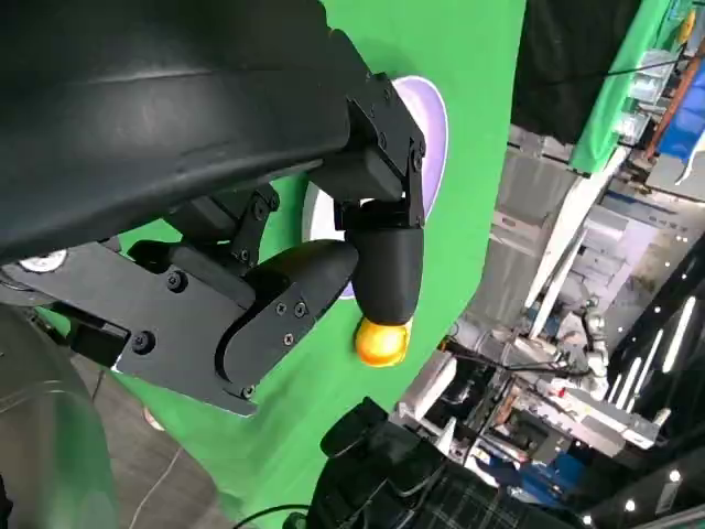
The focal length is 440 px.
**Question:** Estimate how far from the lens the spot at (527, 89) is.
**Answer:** I'd estimate 1.06 m.

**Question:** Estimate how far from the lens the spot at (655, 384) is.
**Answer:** I'd estimate 4.70 m.

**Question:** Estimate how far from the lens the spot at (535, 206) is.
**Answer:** I'd estimate 1.46 m.

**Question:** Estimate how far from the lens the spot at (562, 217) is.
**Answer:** I'd estimate 1.41 m.

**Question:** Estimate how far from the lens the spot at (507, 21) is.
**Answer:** I'd estimate 0.48 m.

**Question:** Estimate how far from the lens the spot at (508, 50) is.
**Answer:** I'd estimate 0.51 m.

